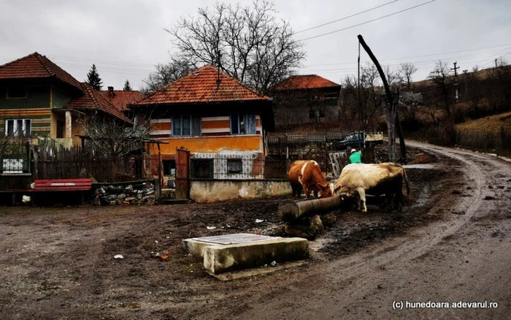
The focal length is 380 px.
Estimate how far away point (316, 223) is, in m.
8.867
